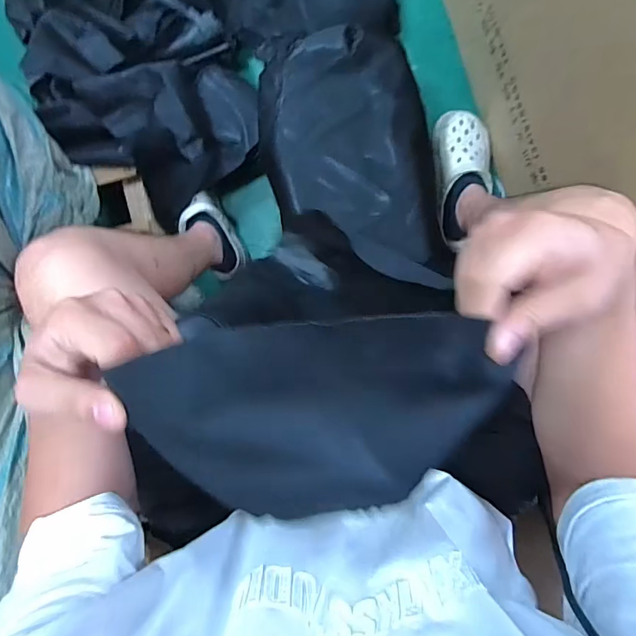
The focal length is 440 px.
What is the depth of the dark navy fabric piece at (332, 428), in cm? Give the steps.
Edge pixels: (104, 378), (513, 373)
True span ≈ 23.2 cm
Span in pixels = √((513 − 104)² + (378 − 373)²) = 409 px
Depth = focal length × true span ÷ span in pixels = 440 × 23.2 ÷ 409 = 25.0 cm
